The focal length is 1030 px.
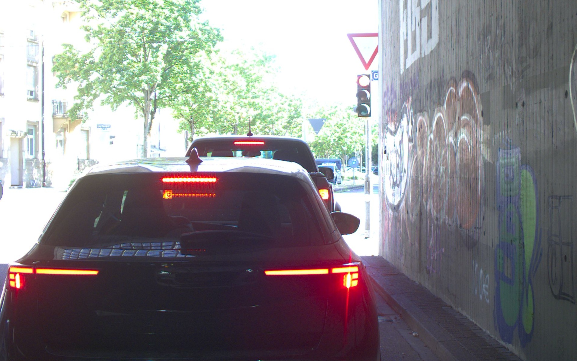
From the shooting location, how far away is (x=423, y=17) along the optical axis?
1215 centimetres

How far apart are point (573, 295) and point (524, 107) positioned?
166cm

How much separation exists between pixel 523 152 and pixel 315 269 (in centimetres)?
352

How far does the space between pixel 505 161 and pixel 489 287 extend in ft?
3.89

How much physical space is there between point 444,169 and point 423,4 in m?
2.34

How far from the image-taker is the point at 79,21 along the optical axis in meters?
64.2

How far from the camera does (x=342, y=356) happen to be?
4454 millimetres

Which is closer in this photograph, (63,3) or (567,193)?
(567,193)

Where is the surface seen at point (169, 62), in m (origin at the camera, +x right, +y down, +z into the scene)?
(-6.17, -6.01, 54.29)

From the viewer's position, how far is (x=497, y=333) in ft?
27.7

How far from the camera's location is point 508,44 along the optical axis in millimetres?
7979

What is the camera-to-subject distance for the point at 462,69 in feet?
32.4

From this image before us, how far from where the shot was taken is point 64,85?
55.2 meters

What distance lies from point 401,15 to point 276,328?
10534mm

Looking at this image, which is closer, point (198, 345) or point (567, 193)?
point (198, 345)

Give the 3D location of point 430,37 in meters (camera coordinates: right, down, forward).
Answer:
(1.63, -1.57, 11.69)

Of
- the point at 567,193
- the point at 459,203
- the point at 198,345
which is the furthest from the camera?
the point at 459,203

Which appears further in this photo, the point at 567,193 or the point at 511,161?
the point at 511,161

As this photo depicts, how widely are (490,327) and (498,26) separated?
248cm

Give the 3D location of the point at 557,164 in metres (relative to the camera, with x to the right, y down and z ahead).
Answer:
(1.75, -0.08, 6.65)

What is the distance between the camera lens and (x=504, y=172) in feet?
26.6

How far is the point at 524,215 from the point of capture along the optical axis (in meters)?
7.49

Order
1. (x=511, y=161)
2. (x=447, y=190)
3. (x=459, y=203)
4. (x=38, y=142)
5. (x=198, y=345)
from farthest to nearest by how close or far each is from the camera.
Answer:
(x=38, y=142), (x=447, y=190), (x=459, y=203), (x=511, y=161), (x=198, y=345)
